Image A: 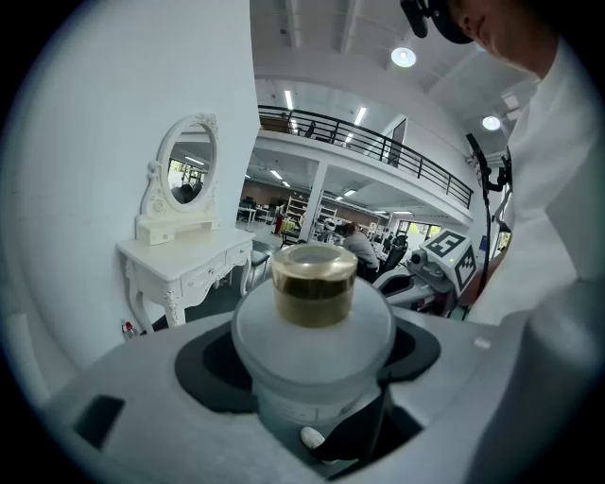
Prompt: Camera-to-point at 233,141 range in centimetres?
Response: The depth is 118 centimeters.

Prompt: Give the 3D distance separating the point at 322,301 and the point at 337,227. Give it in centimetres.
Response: Somewhere around 403 centimeters.

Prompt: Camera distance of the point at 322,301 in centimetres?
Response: It's about 7 centimeters away.

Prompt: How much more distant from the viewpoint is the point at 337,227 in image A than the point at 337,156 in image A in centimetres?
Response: 73 centimeters, approximately.

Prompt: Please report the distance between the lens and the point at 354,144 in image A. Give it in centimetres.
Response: It's 343 centimeters away.

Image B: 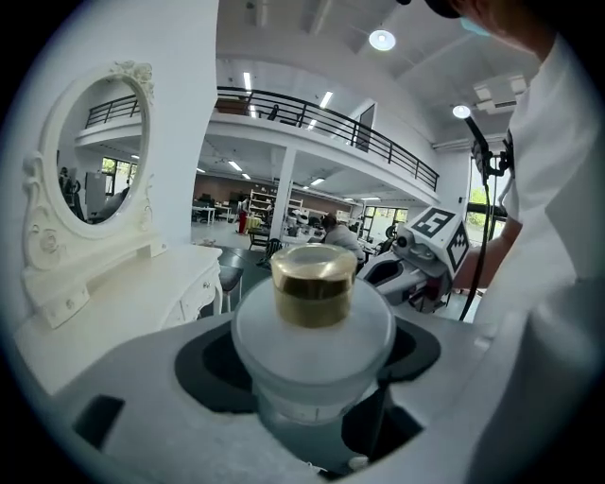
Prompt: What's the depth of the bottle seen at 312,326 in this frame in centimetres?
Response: 7 centimeters or so.

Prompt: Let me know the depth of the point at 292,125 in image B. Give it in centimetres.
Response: Maybe 282 centimeters.

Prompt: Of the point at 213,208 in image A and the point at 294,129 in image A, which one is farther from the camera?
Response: The more distant is the point at 294,129 in image A.

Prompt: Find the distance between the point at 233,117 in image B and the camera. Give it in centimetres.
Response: Around 229 centimeters.

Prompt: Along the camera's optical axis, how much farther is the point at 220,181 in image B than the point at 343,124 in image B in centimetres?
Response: That's about 263 centimeters.

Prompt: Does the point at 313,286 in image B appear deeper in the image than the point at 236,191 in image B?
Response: No

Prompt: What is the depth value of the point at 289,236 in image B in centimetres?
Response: It's 375 centimeters away.

